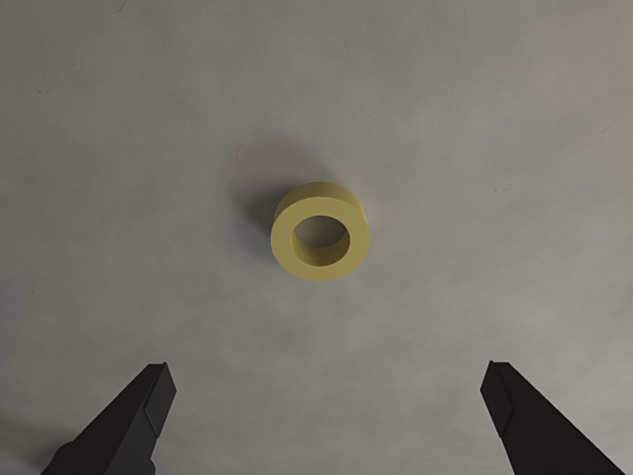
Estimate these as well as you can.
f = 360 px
1. So how far away from us is the point at x=418, y=464 in this picture?
I'd estimate 34.8 cm.
2. From where this photo was taken, how far away is the point at x=207, y=234?
About 21.2 cm.
3. If I'm looking through this camera, how far away is the point at x=191, y=156?
Somewhere near 18.8 cm.
4. What depth would a depth sensor at the camera report for the point at x=581, y=186?
Roughly 20.0 cm from the viewpoint.
5. From the camera, how far is the point at x=195, y=10?
15.5 cm or so.
